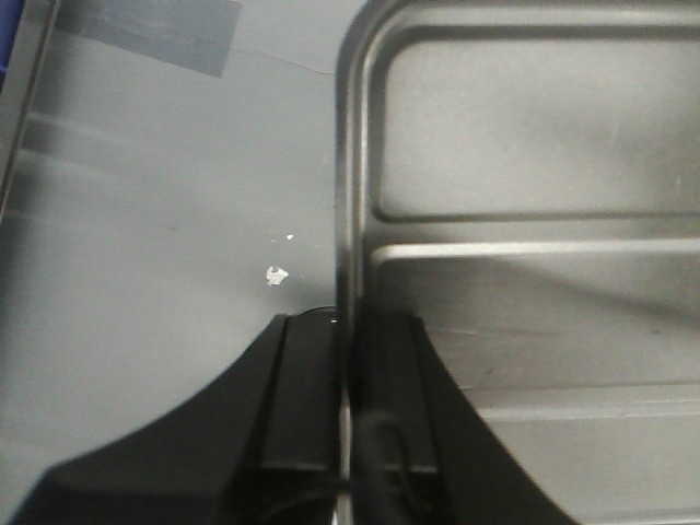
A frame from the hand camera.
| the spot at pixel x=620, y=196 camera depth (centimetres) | 12 |
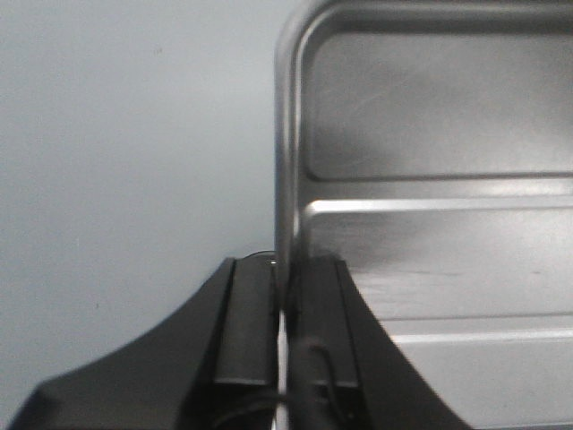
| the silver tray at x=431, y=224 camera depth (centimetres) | 13 |
